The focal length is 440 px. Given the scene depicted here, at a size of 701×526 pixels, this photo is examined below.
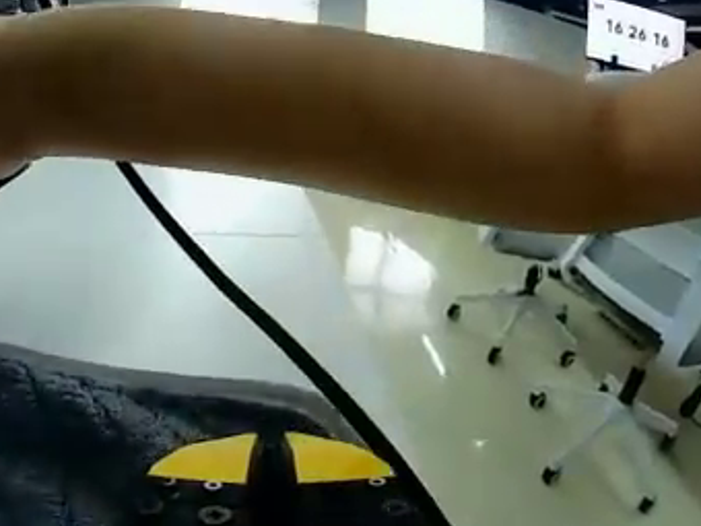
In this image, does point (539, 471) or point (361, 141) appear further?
point (539, 471)

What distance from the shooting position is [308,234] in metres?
0.32

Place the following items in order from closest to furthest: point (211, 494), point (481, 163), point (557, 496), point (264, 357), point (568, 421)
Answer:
point (211, 494), point (481, 163), point (264, 357), point (557, 496), point (568, 421)

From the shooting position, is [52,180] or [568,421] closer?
[52,180]

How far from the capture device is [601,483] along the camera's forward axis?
929mm

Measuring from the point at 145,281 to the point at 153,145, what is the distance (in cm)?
12.5

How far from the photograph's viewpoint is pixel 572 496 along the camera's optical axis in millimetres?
896

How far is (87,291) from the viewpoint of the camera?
195mm

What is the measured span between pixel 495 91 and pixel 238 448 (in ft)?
0.42

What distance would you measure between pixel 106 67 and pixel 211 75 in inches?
1.17

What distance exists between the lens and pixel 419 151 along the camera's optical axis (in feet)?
0.41

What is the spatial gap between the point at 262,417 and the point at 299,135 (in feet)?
0.29

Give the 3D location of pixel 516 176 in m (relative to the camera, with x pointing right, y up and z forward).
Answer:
(0.056, 0.027, 0.135)

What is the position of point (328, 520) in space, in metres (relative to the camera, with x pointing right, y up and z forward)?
(-0.002, -0.050, 0.074)

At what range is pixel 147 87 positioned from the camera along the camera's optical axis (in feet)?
0.33

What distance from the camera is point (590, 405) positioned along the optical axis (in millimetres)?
1241

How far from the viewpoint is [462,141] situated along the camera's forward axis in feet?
0.41
